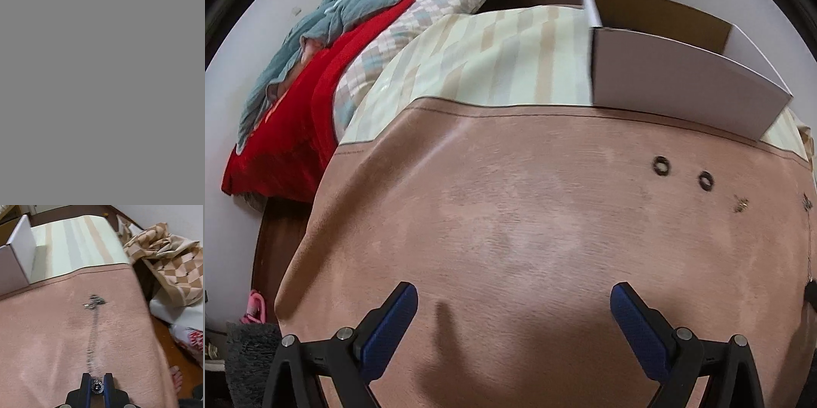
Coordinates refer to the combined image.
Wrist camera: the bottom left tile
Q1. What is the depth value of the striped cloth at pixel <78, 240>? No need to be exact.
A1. 10 in

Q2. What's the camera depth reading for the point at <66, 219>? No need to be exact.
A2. 13 in

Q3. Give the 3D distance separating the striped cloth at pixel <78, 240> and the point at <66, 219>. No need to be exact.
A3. 5 in

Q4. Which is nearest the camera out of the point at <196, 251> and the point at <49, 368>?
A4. the point at <49, 368>

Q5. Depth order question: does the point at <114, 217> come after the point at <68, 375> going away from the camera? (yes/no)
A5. yes

